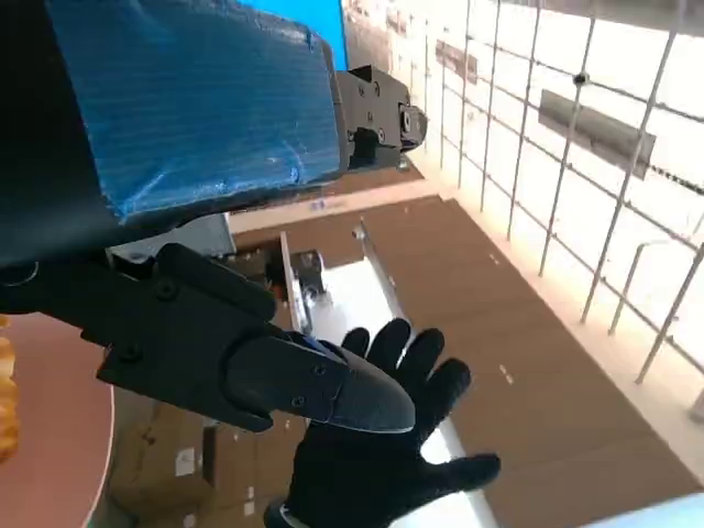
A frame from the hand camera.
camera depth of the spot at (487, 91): 3.930 meters
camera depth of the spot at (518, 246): 3.622 meters
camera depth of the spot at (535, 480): 2.009 meters
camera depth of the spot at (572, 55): 2.937 meters
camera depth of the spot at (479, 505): 2.013 meters
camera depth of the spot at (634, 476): 2.003 meters
